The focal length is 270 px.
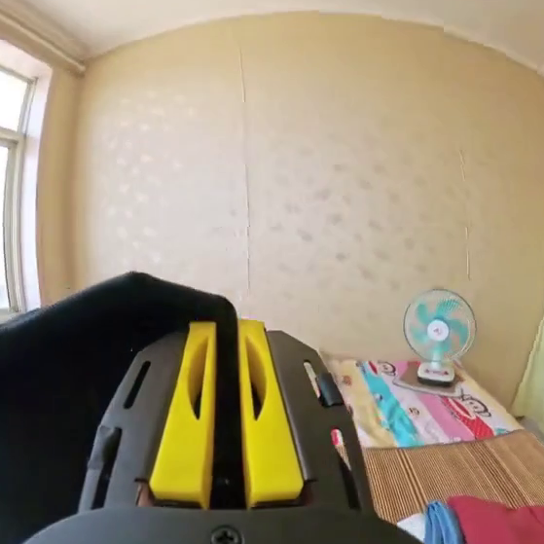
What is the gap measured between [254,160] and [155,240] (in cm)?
84.5

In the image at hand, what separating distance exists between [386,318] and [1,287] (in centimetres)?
270.1

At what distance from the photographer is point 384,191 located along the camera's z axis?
163.1 centimetres

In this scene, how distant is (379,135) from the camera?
1.61 metres

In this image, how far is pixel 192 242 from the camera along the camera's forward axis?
175.8 cm

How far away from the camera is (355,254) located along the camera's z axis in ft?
5.50

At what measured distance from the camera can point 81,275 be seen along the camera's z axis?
5.988ft

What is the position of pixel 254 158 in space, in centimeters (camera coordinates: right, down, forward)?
(-9.2, -72.1, 168.6)

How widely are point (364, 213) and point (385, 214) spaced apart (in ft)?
0.45

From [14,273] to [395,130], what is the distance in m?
2.82

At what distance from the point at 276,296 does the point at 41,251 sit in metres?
1.73

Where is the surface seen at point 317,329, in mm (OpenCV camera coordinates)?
(298, 357, 1725)

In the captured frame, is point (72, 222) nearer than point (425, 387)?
No

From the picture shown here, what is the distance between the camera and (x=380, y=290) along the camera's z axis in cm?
167.2

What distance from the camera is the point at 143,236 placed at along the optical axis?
1.78m

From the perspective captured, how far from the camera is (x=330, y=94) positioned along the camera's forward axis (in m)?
1.61

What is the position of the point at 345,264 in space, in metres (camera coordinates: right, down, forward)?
(0.456, -0.056, 1.687)

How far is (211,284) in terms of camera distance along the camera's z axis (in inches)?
69.54

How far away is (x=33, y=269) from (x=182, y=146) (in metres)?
1.41

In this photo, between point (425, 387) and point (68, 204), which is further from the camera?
point (68, 204)
